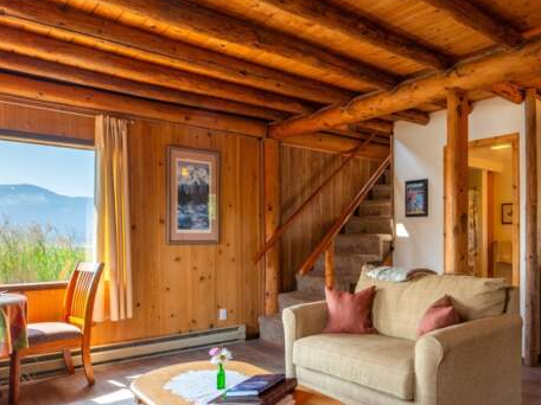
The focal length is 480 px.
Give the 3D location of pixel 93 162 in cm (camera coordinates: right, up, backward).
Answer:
(-162, 38, -518)

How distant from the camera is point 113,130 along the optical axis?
505cm

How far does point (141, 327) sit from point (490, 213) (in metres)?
5.83

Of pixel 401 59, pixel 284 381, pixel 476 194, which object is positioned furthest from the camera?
pixel 476 194

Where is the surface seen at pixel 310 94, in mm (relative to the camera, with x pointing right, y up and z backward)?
(418, 1030, -4631)

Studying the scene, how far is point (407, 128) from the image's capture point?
552cm

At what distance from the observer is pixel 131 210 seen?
519 cm

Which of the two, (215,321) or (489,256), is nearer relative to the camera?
(215,321)

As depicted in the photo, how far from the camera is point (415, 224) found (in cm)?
530

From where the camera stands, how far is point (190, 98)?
5137mm

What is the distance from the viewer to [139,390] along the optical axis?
2.55m

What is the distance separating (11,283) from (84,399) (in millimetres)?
1436

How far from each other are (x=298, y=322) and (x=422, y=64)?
7.19ft

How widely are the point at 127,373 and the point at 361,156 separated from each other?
413cm

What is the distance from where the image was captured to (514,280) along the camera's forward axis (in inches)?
168

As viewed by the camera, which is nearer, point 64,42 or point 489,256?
point 64,42

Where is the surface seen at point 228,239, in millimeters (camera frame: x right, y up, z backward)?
(-414, -435, -5746)

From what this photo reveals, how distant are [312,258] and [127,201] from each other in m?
1.97

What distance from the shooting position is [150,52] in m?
3.82

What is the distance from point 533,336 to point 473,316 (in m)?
1.75

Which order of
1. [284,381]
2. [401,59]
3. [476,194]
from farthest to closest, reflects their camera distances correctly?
[476,194]
[401,59]
[284,381]

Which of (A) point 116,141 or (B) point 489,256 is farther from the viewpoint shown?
(B) point 489,256

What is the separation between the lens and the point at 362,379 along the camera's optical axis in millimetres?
2743
